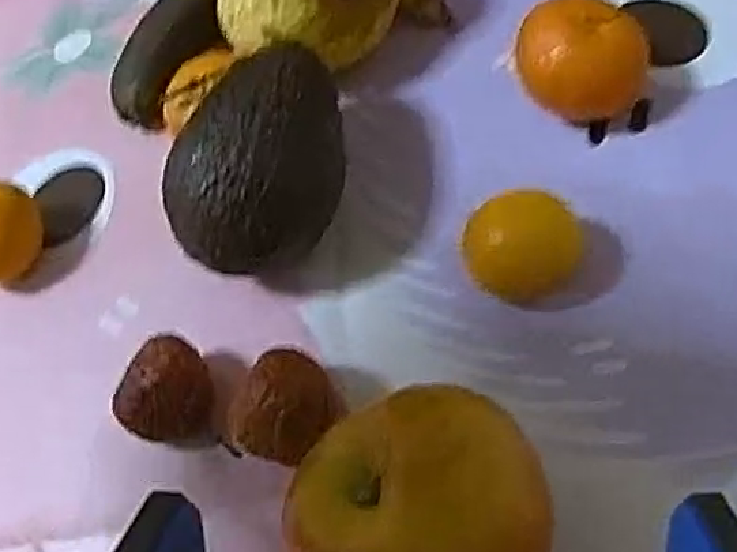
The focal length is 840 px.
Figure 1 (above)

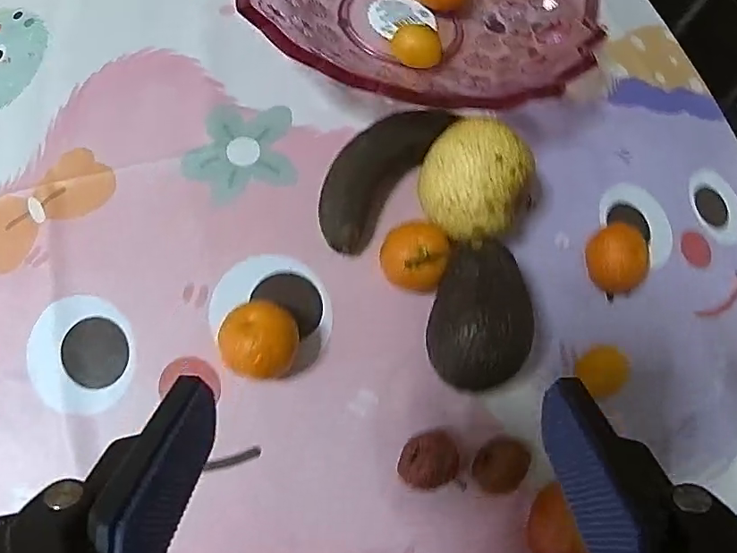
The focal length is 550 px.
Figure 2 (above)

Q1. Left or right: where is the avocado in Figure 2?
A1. right

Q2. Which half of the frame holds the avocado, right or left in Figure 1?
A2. left

